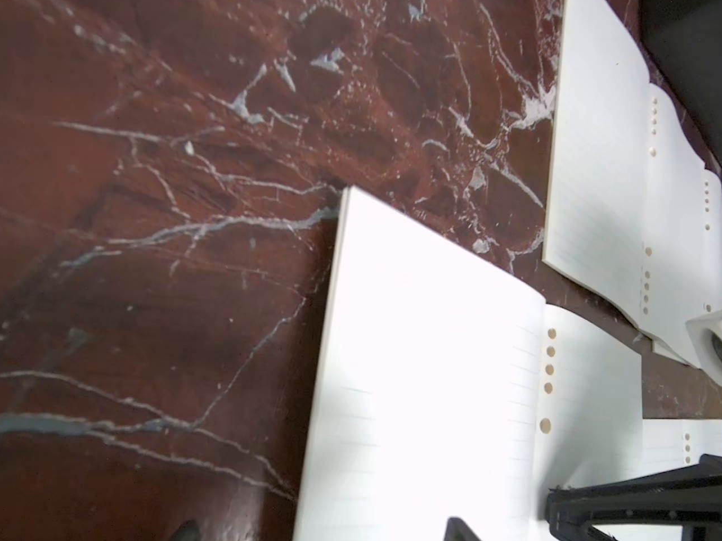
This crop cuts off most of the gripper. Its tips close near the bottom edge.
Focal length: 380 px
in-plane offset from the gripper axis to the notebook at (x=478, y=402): right 2.9 inches and down 0.9 inches
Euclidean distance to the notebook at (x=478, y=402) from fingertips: 4.4 inches
